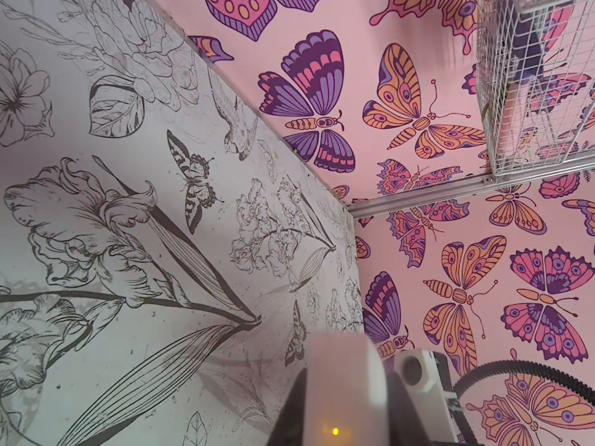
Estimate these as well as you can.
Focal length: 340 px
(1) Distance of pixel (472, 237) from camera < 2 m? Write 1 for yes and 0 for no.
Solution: 1
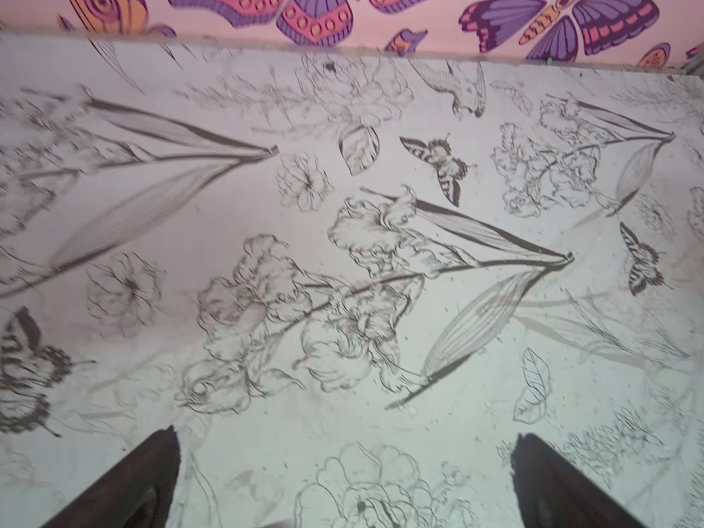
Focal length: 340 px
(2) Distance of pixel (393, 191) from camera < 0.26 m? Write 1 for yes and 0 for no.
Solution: 0
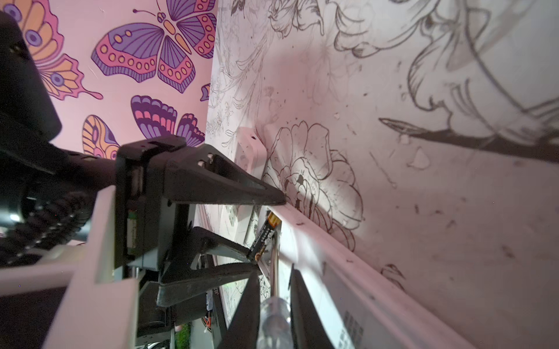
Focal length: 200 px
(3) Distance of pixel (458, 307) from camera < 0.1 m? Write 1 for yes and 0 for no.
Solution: 1
